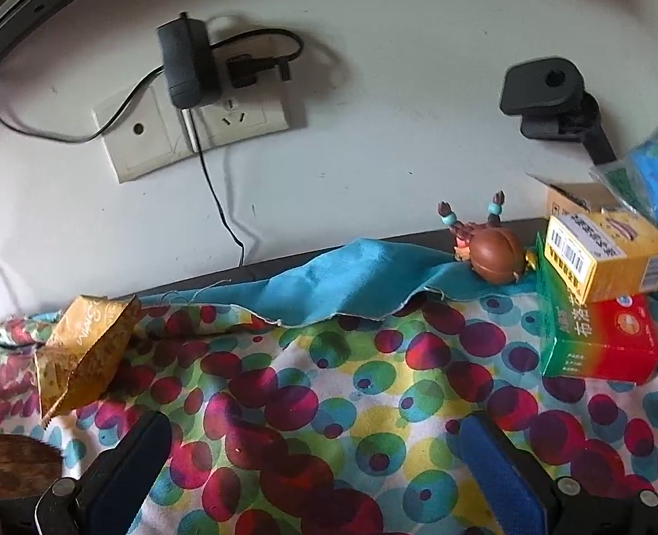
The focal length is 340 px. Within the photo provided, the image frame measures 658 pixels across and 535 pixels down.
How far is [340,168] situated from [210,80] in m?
0.136

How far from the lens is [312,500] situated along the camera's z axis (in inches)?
4.97

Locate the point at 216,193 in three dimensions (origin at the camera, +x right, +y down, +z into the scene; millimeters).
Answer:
(-103, -71, 302)

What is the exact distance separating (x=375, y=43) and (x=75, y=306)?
328 millimetres

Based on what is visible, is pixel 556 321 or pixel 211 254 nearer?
pixel 556 321

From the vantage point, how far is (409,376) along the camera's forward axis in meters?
0.175

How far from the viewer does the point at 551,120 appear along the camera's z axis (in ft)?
0.753

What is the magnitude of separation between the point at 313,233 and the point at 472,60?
22.6 centimetres

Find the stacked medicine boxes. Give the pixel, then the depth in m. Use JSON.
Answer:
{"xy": [601, 304], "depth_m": 0.151}

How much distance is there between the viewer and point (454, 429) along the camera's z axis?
137 mm

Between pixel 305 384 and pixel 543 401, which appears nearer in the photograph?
pixel 543 401

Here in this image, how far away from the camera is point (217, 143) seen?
0.892 ft

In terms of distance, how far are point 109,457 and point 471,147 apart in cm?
33.6

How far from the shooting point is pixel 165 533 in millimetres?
115

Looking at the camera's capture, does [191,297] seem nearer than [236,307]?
No

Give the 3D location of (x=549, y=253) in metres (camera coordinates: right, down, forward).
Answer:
(0.142, -0.013, 0.188)

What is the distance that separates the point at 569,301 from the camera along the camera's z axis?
16.0 centimetres

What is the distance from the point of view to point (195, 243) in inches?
12.79
